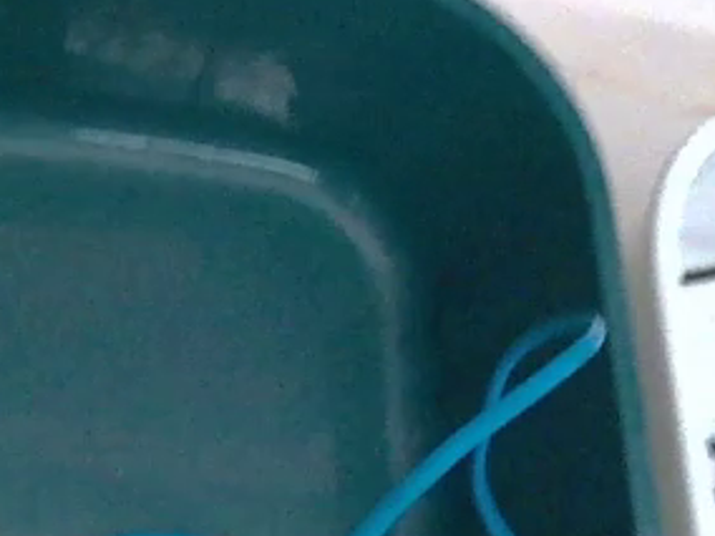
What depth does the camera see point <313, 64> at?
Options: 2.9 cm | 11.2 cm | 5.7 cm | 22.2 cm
22.2 cm
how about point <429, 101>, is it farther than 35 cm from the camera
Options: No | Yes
No
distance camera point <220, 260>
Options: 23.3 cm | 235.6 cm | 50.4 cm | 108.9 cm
23.3 cm
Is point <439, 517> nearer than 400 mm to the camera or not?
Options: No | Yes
Yes
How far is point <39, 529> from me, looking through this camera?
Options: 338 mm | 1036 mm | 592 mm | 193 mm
193 mm
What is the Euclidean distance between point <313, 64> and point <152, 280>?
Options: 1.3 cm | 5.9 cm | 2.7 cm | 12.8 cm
5.9 cm
